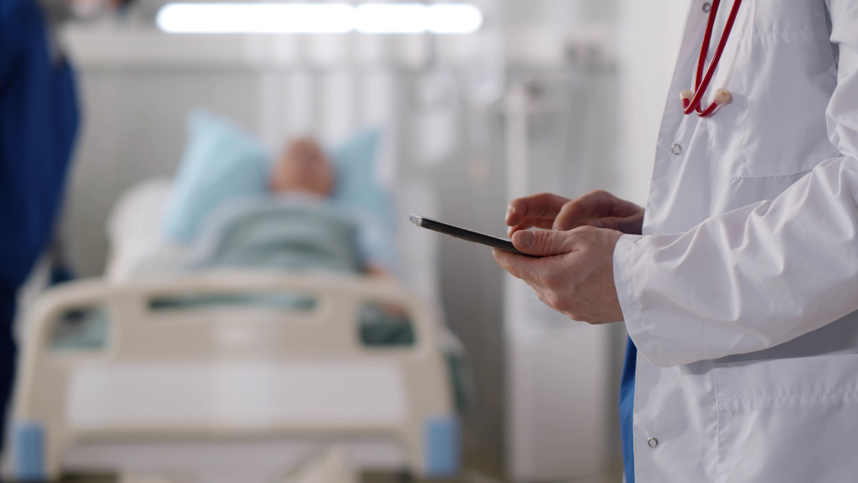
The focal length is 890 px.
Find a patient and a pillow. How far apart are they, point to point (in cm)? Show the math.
Patient: pixel (300, 224), depth: about 218.8 cm
Pillow: pixel (214, 172), depth: about 240.4 cm
Gap in the image plane: about 30.3 cm
Depth gap = 240.4 - 218.8 = 21.6 cm
Straight-line distance = sqrt(gap in the image plane^2 + depth gap^2) = sqrt(30.3^2 + 21.6^2) = 37.2 cm
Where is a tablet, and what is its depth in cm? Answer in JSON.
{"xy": [465, 234], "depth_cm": 95.0}
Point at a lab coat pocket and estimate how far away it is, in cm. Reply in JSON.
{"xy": [776, 106], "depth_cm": 94.7}
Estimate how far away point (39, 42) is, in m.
1.731
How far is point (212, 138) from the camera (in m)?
2.468
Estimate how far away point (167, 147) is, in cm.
261.6
